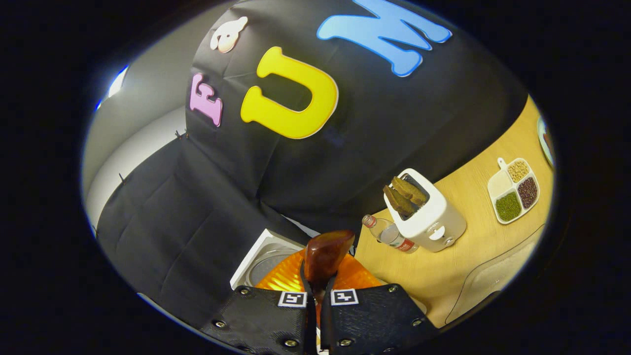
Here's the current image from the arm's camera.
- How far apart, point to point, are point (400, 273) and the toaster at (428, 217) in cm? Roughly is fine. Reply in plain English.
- A straight line from point (400, 273) to the toaster at (428, 217) would be 25 cm long.
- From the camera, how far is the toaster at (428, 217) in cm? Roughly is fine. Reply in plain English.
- The camera sees the toaster at (428, 217) at a depth of 25 cm.
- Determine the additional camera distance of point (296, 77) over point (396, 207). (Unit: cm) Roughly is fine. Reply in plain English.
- The depth offset of point (296, 77) relative to point (396, 207) is 6 cm.
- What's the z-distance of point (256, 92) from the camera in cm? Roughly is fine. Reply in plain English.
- The photo places point (256, 92) at a depth of 46 cm.
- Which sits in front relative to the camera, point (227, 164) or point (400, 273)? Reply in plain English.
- Of point (227, 164) and point (400, 273), nearest the camera position is point (400, 273).
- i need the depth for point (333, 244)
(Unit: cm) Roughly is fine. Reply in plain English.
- As far as I can tell, point (333, 244) is 8 cm from the camera.
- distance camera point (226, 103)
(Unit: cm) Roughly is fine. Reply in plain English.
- The estimated depth of point (226, 103) from the camera is 54 cm.
